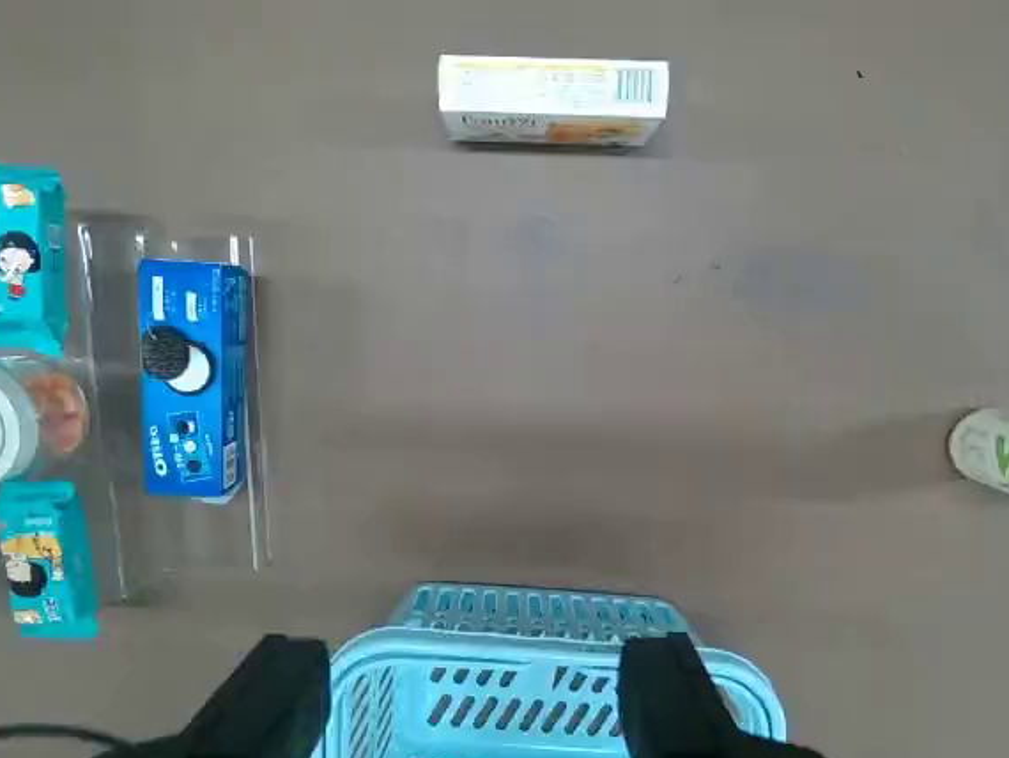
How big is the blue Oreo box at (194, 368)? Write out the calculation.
True span ≈ 17.4 cm
Edge pixels: (194, 262), (194, 496)
Span in pixels = 496 − 262 = 234 px
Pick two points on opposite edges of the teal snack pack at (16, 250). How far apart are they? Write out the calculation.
True span ≈ 11.8 cm
Edge pixels: (14, 168), (19, 348)
Span in pixels = √((19 − 14)² + (348 − 168)²) = 180 px
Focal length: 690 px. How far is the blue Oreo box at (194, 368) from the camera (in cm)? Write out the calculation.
Depth = focal length × true span / span in pixels = 690 × 17.4 / 234 = 51.3 cm
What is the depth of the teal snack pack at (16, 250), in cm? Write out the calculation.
Depth = focal length × true span / span in pixels = 690 × 11.8 / 180 = 45.2 cm
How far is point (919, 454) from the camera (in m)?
0.610
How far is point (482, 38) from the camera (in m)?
0.543
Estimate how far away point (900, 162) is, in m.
0.563
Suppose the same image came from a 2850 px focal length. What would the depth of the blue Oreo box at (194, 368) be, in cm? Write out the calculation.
Depth = focal length × true span / span in pixels = 2850 × 17.4 / 234 = 211.9 cm
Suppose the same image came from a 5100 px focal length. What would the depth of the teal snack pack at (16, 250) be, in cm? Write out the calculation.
Depth = focal length × true span / span in pixels = 5100 × 11.8 / 180 = 334.3 cm
